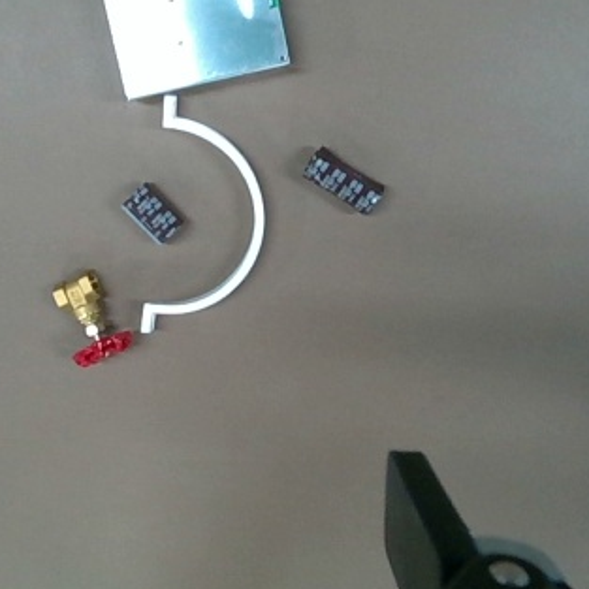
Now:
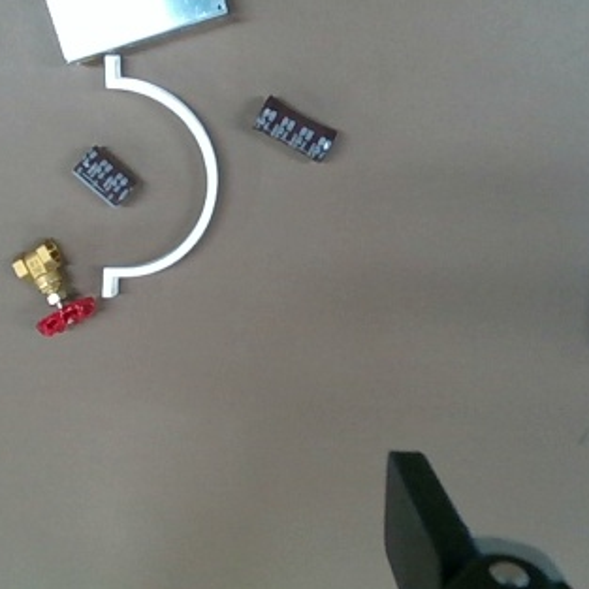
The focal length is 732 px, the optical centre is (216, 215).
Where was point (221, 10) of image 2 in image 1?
[283, 61]
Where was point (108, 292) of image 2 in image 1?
[145, 327]
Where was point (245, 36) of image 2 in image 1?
[302, 87]
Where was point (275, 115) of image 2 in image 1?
[327, 166]
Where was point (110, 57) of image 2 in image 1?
[168, 97]
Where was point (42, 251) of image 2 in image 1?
[84, 282]
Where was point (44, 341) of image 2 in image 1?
[76, 371]
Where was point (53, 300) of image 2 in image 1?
[91, 331]
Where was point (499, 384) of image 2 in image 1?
[524, 445]
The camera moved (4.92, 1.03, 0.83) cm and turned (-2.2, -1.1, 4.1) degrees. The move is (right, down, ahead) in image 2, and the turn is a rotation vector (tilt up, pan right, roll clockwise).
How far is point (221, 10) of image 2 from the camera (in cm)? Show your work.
Match in image 1: (283, 61)
Lens distortion: small
Corrected for the turn = (283, 61) rotated by (2.2, 1.1, -4.1) degrees = (286, 26)
Disparity in x = 286 − 221 = 65 px
Pixels from centre = 286 − 216 = 70 px
Depth = (focal length × move right − pixels from centre × move ahead) ÷ disparity = (732 × 4.92 − 70 × 0.83) ÷ 65 = (3601.44 − 58.1) ÷ 65 = 3543.34 ÷ 65 = 54.5 cm
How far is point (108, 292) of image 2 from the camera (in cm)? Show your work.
Match in image 1: (145, 327)
Lens distortion: small
Corrected for the turn = (145, 327) rotated by (2.2, 1.1, -4.1) degrees = (167, 303)
Disparity in x = 167 − 108 = 59 px
Pixels from centre = 167 − 216 = -49 px
Depth = (focal length × move right − pixels from centre × move ahead) ÷ disparity = (732 × 4.92 − (-49) × 0.83) ÷ 59 = (3601.44 − (-40.67)) ÷ 59 = 3642.11 ÷ 59 = 61.7 cm
